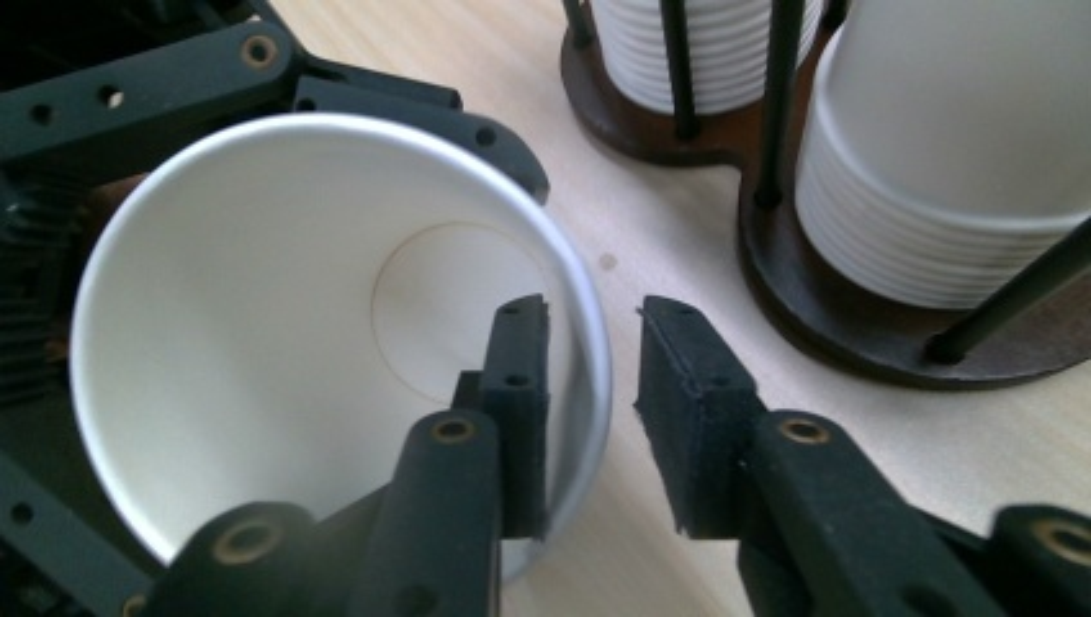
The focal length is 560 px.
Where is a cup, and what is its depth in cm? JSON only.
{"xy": [312, 258], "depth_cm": 11.2}
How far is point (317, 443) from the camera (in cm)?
10.4
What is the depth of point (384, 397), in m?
0.133
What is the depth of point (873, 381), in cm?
15.7
